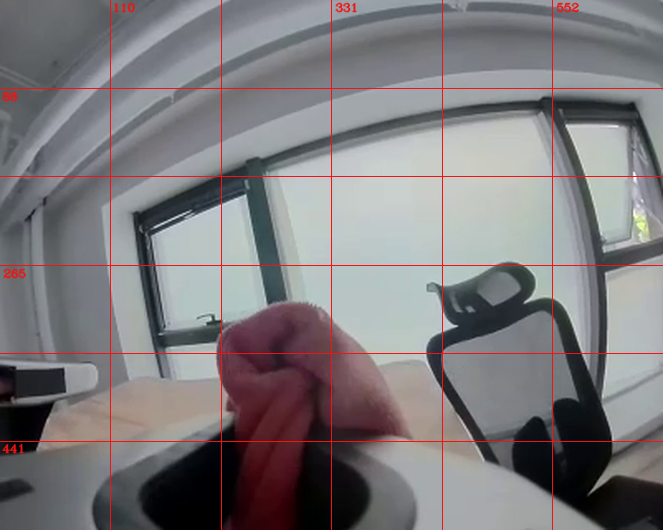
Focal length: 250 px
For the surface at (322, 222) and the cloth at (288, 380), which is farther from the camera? the surface at (322, 222)
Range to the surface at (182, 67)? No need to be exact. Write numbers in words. seventy-two centimetres
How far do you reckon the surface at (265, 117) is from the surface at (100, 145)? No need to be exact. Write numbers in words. ninety-four centimetres
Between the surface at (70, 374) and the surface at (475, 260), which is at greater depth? the surface at (475, 260)
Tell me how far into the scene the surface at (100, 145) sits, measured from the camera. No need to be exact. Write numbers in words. ninety-two centimetres
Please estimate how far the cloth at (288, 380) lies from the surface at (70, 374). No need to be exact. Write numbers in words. eighteen centimetres
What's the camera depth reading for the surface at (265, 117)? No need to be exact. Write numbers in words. ninety-nine centimetres
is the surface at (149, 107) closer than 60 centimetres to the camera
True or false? false
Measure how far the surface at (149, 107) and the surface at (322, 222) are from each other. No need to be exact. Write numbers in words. one hundred three centimetres
